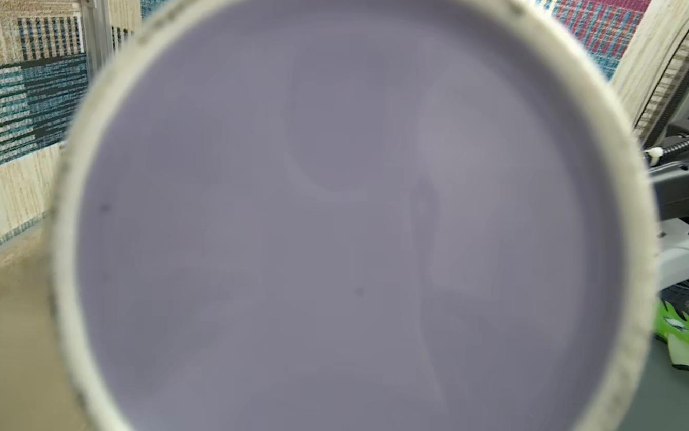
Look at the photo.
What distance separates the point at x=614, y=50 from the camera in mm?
548 millimetres

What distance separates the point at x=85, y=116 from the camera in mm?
38 millimetres

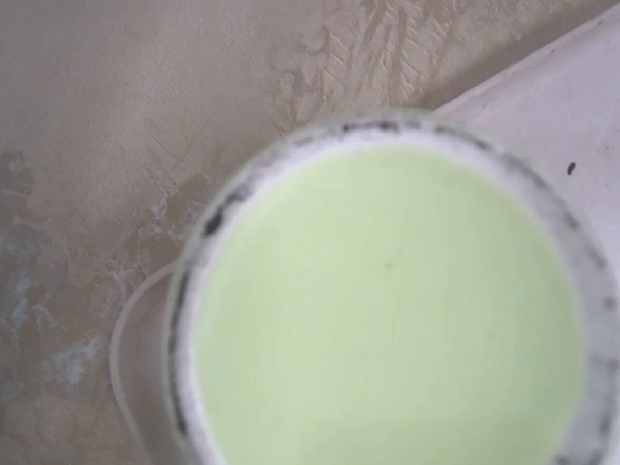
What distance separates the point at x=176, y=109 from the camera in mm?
170 millimetres

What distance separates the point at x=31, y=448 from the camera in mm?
158 millimetres

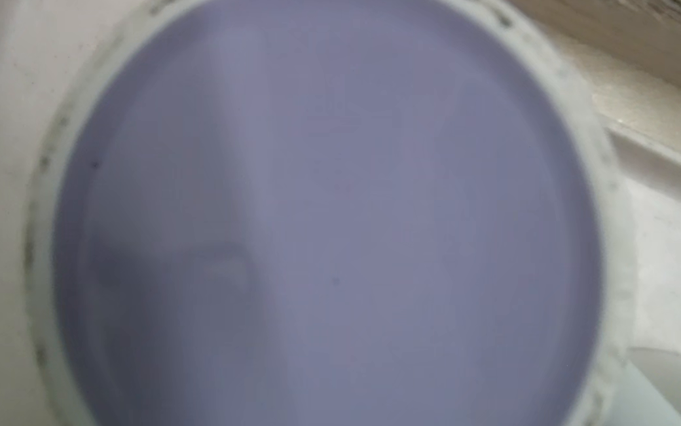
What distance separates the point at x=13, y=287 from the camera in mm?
143 millimetres

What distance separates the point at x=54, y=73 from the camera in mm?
135 millimetres

